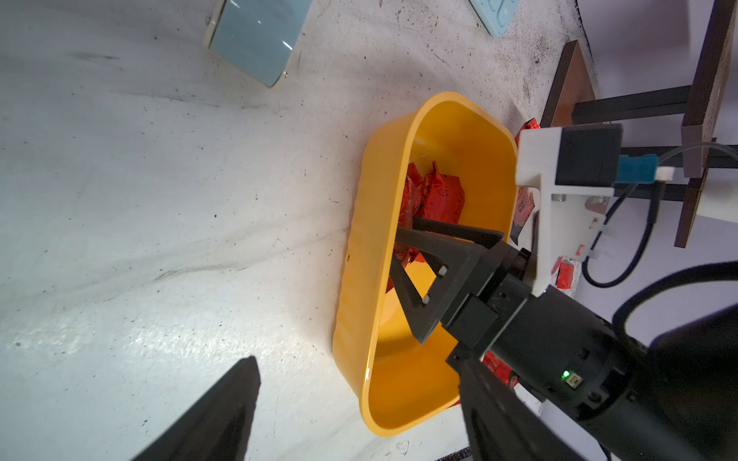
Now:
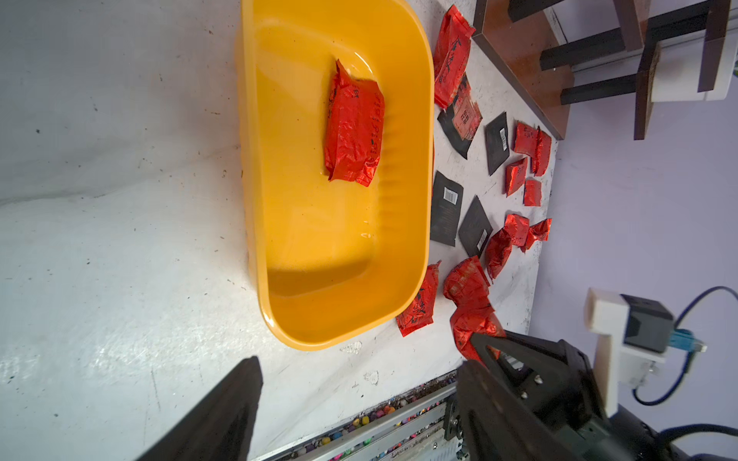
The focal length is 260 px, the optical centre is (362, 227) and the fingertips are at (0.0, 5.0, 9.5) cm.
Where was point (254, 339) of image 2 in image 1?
[320, 402]
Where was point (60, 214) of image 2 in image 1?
[212, 283]
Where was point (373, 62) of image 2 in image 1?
[459, 163]
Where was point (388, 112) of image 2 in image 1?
[465, 206]
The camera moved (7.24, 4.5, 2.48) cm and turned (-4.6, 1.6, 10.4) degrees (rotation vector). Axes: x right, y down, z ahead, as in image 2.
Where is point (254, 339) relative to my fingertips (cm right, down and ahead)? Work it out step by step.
Same point in image 1: (320, 402)
Lens distortion: small
Corrected for the turn = (320, 402) rotated by (4.6, -1.6, -10.4) degrees = (344, 379)
Parallax in x = 344 - 254 = 90 px
Pixels from centre = 344 - 362 = -18 px
Depth = (focal length · move right - pixels from centre · move ahead) / parallax = (260 · 7.24 - (-18) · 2.48) / 90 = (1882.4 - (-44.64)) / 90 = 1927.04 / 90 = 21.4 cm
Right of the camera ≈ -8.9 cm
Down from the camera ≈ 8.6 cm
Offset = (right, down, depth) - fingertips = (-8.9, 8.6, 21.4) - (0.0, 5.0, 9.5) = (-8.9, 3.6, 11.9) cm
Between the fingers? no
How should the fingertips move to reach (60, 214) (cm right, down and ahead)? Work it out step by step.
Same point in image 1: (212, 283)
Lens distortion: small
Corrected for the turn = (212, 283) rotated by (4.6, -1.6, -10.4) degrees = (216, 289)
Parallax in x = 216 - 60 = 156 px
Pixels from centre = 216 - 362 = -146 px
Depth = (focal length · move right - pixels from centre · move ahead) / parallax = (260 · 7.24 - (-146) · 2.48) / 156 = (1882.4 - (-362.08)) / 156 = 2244.48 / 156 = 14.4 cm
Right of the camera = (x - centre x) · depth / focal length = (60 - 362) · 14.4 / 260 = -16.7 cm
Down from the camera = (y - centre y) · depth / focal length = (214 - 227) · 14.4 / 260 = -0.7 cm
Offset = (right, down, depth) - fingertips = (-16.7, -0.7, 14.4) - (0.0, 5.0, 9.5) = (-16.7, -5.7, 4.9) cm
Between the fingers? no
